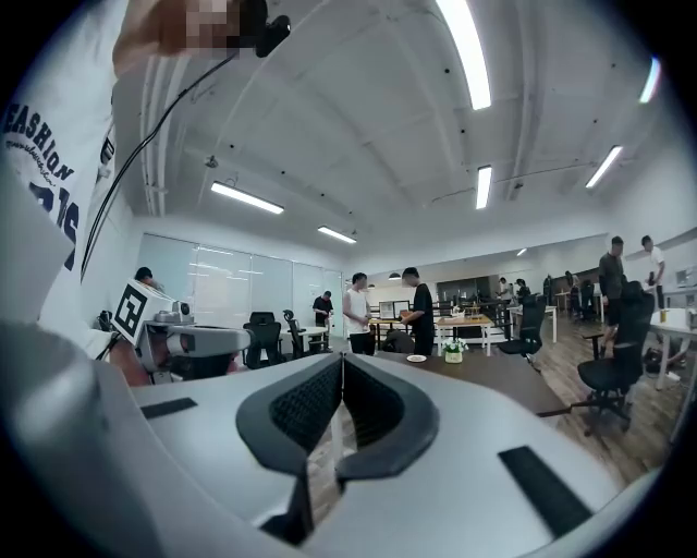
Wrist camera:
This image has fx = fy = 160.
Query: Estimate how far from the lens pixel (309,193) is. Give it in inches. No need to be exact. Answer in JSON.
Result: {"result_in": 137}
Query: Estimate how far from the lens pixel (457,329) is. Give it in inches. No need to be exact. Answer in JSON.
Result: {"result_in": 165}
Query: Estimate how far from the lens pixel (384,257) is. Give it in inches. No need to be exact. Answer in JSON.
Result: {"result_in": 201}
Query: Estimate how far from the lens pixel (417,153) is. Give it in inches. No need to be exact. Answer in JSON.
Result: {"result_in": 98}
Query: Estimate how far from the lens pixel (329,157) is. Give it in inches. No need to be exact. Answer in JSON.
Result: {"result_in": 104}
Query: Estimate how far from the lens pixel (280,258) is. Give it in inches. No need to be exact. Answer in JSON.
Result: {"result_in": 156}
